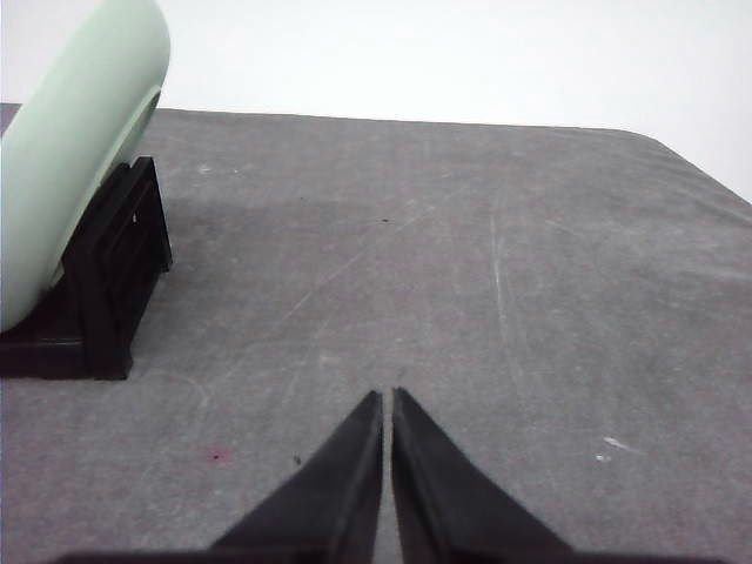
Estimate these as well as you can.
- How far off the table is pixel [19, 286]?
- about 73 mm
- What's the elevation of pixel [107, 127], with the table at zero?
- about 131 mm
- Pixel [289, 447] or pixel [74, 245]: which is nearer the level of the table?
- pixel [289, 447]
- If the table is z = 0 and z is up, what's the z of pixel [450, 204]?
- about 0 mm
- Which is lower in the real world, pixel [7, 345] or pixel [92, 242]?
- pixel [7, 345]
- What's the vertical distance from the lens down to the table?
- about 206 mm
